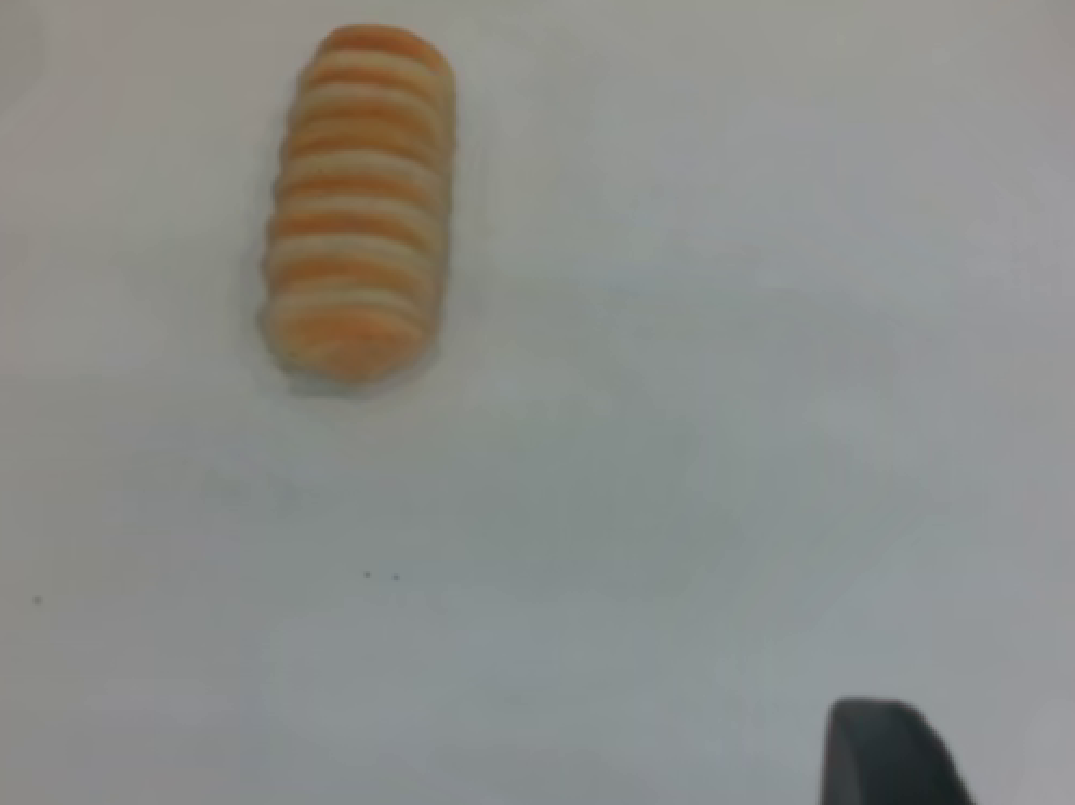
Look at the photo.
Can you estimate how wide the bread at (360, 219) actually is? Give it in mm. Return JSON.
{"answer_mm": 62}

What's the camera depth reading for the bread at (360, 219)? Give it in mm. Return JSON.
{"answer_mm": 453}

